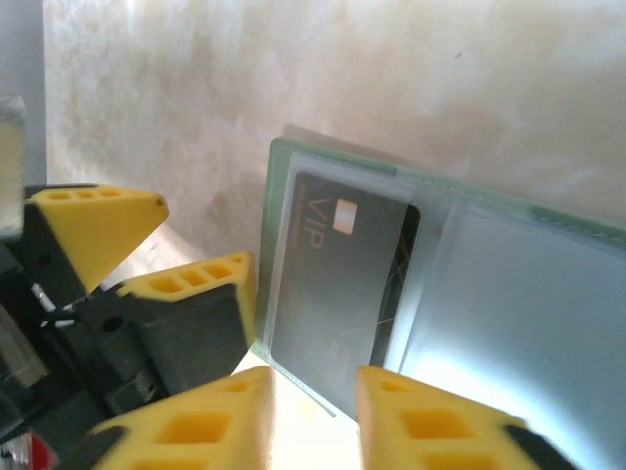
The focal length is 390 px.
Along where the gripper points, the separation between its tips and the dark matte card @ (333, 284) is 5.4 centimetres.
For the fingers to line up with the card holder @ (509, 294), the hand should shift 5.3 centimetres right.
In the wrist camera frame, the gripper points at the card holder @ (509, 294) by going up.
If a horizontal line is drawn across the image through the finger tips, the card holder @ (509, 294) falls above it.
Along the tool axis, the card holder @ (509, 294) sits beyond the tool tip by 1.8 centimetres.
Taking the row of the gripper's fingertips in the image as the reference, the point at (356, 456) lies below it.
